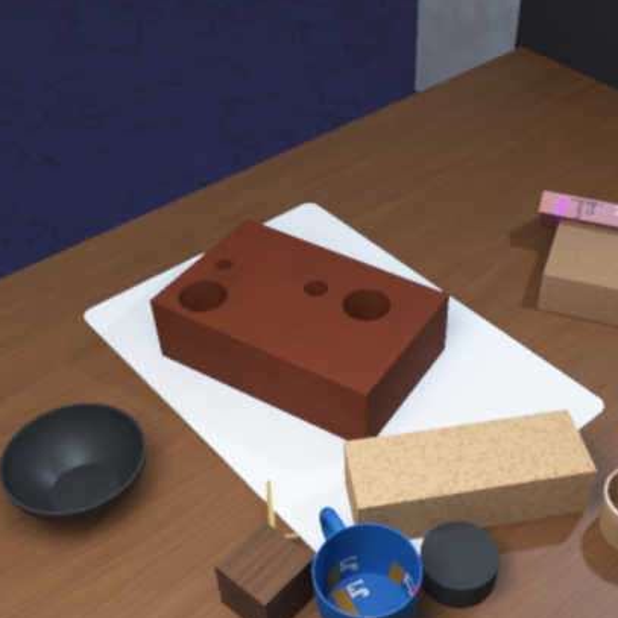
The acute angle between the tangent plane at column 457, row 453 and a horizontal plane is 0 deg.
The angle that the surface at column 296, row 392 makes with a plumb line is 0 deg.
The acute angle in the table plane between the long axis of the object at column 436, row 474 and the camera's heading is 84 deg.
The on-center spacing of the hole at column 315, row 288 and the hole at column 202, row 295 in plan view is 0.096 metres.
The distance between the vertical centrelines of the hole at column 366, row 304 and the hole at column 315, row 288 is 0.048 metres.
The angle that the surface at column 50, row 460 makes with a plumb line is 42 deg.
